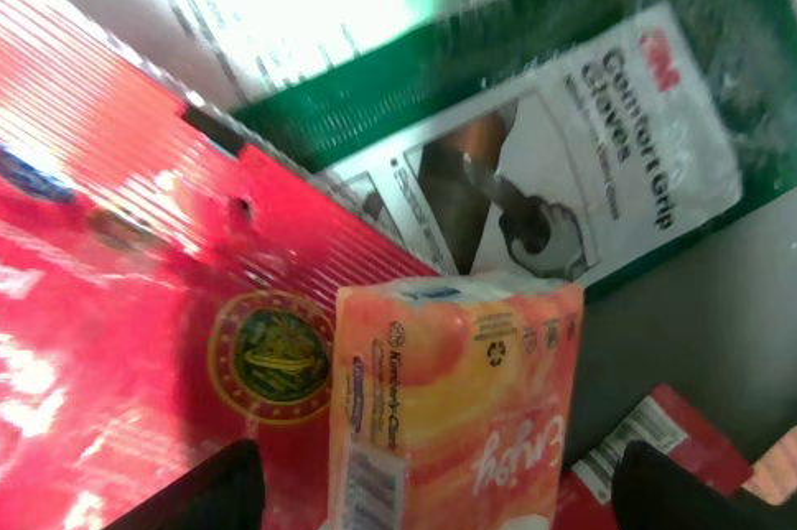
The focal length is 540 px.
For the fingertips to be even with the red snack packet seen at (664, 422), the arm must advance 5cm.
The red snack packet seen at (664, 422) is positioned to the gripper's right.
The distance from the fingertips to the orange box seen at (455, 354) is 3cm.
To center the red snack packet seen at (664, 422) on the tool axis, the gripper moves 7cm to the right and 3cm down.
